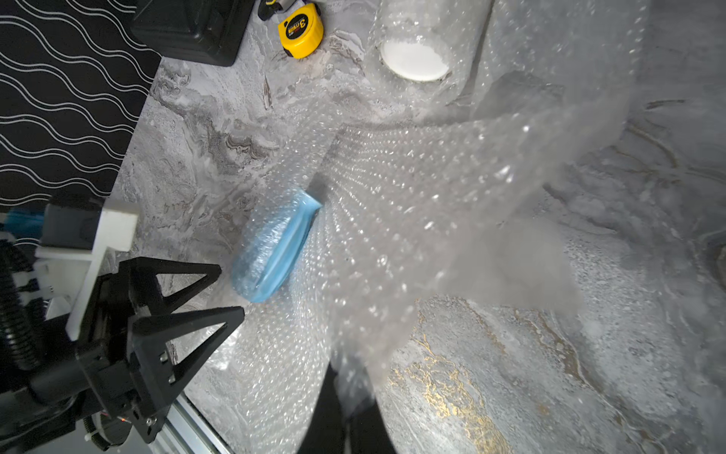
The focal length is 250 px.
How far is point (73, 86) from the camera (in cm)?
46.4
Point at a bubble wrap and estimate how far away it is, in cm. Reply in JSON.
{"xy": [444, 25], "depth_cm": 20.4}
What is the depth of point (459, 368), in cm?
23.5
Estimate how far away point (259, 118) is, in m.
0.368
